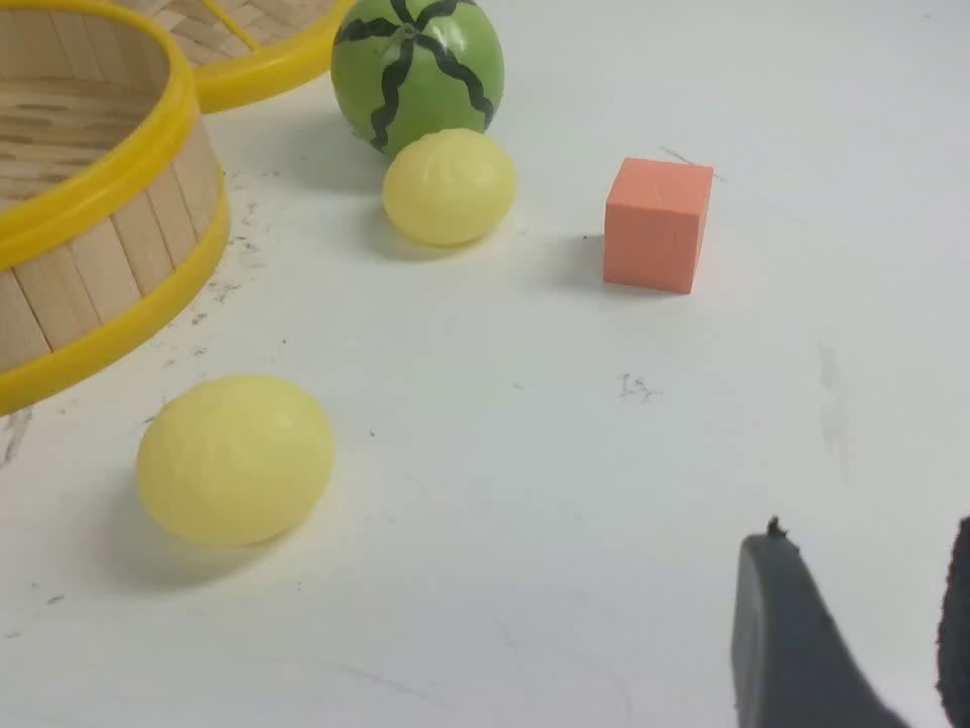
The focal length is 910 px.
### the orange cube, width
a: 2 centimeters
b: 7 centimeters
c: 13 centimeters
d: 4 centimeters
d: 4 centimeters

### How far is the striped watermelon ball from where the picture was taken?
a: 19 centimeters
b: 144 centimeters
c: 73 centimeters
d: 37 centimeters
d: 37 centimeters

